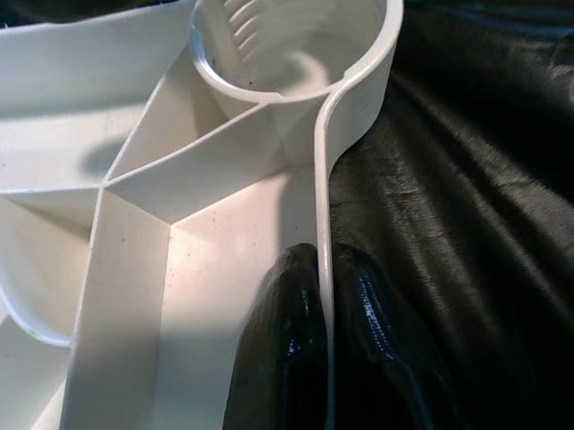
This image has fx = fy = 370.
1. Looking at this photo, is point (337, 180) or point (305, 78) farther from where the picture was taken?
A) point (305, 78)
B) point (337, 180)
A
2. i need the depth for point (353, 300)
A) 12.9 cm
B) 3.7 cm
C) 24.2 cm
D) 6.9 cm
D
3. From this vantage point, how far off is point (290, 171)?
A) 12.4 cm
B) 24.3 cm
A
4. what's the real distance point (305, 78) to point (337, 180)
A) 23.5 cm
B) 51.6 cm
C) 4.9 cm
D) 10.7 cm
C
5. Where along the depth axis is point (155, 161), counting from the camera?
A) 5.4 cm
B) 8.2 cm
C) 12.5 cm
D) 3.6 cm
C
